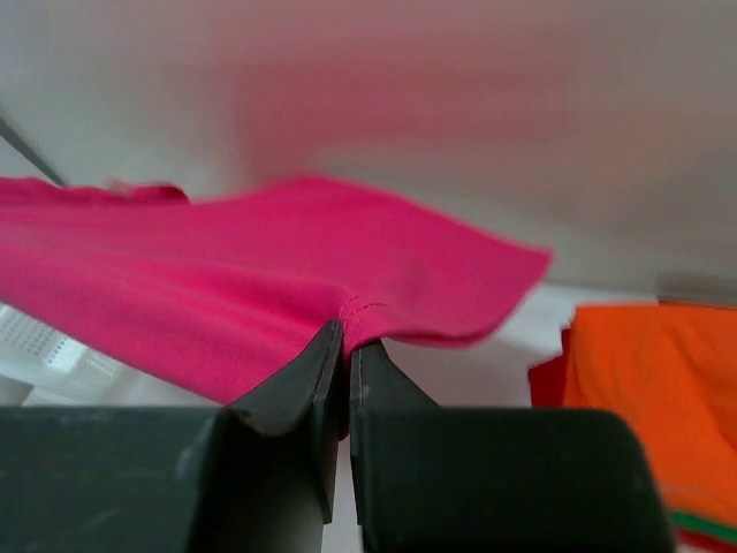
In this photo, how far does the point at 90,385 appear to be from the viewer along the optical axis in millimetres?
755

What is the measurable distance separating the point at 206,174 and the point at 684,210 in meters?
0.622

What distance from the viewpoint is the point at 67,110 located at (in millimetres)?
638

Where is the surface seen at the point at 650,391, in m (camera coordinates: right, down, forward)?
(0.271, 0.104, 0.430)

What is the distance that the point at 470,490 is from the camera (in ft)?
0.101

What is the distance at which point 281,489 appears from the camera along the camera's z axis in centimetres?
5.6

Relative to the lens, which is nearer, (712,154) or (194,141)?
(712,154)

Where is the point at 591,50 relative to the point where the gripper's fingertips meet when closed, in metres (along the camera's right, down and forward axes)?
(0.194, -0.213, 0.227)

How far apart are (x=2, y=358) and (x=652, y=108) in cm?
100.7

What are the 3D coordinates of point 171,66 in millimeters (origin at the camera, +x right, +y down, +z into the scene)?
(-228, -250, 514)

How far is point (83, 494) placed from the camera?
0.030 meters

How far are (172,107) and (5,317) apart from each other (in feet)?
1.733

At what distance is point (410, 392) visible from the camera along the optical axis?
3.42 inches

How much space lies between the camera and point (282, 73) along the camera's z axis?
0.481m

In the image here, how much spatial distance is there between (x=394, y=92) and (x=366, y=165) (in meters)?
0.115

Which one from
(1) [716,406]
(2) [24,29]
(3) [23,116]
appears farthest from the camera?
(3) [23,116]

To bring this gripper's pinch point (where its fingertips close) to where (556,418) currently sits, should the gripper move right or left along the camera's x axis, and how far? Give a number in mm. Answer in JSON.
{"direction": "right", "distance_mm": 21}

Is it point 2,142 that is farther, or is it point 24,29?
point 2,142

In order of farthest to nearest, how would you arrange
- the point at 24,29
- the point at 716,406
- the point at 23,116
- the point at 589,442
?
the point at 23,116 → the point at 24,29 → the point at 716,406 → the point at 589,442

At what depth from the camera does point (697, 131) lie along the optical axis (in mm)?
411

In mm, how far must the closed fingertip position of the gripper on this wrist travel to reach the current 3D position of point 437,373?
504

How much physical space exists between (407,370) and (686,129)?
1.405 feet

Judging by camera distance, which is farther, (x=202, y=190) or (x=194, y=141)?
(x=202, y=190)

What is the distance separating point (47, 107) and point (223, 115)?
0.301m

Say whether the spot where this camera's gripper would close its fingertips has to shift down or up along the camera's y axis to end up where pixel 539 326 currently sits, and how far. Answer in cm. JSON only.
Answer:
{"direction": "down", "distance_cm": 4.4}

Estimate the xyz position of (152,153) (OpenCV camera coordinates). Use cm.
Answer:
(-32.2, -19.3, 66.6)

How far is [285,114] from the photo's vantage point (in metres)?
0.530
